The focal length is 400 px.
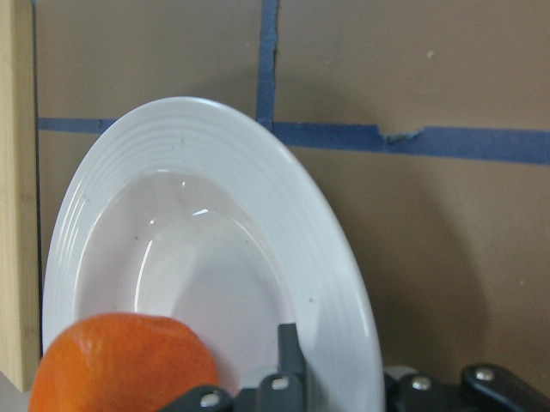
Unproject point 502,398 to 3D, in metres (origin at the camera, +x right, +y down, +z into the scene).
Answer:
(0.054, 0.047, 0.096)

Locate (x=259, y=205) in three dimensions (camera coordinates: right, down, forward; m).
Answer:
(-0.006, 0.000, 0.138)

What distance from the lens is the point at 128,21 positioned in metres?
0.233

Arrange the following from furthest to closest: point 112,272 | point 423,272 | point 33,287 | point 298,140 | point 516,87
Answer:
point 33,287 → point 112,272 → point 298,140 → point 423,272 → point 516,87

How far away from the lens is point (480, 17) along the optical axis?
0.402 ft

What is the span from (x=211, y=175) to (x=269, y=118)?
4.2cm

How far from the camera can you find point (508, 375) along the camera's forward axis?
10.1 centimetres

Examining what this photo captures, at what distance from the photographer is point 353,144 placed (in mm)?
153

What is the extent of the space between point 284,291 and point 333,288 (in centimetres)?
3.2

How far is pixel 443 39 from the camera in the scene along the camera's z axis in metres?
0.130

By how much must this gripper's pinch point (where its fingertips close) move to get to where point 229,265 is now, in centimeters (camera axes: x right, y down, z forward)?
(-3.3, -3.1, 2.1)

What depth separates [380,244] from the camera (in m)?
0.150

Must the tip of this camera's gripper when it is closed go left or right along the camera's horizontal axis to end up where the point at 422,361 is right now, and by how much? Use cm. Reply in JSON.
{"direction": "right", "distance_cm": 4.1}

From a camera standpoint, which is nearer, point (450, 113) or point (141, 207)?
point (450, 113)

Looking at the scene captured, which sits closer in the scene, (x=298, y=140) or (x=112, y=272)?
(x=298, y=140)

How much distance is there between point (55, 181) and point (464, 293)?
11.75 inches

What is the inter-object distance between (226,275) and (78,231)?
9.2cm

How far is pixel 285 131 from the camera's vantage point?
17.2cm

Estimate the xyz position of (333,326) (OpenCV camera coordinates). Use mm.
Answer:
(17, 37, 121)

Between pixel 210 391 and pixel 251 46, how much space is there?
0.463 ft

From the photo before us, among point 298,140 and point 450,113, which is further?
point 298,140

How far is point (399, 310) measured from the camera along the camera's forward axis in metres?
0.147

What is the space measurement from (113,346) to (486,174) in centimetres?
15.0

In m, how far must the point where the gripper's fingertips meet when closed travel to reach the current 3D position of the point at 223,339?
0.051

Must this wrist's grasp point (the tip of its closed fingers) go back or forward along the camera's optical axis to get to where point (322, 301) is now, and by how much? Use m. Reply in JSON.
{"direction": "back", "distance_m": 0.035}

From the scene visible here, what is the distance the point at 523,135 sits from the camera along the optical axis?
0.390 ft

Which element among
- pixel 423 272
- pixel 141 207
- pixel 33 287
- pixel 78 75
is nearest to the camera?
pixel 423 272
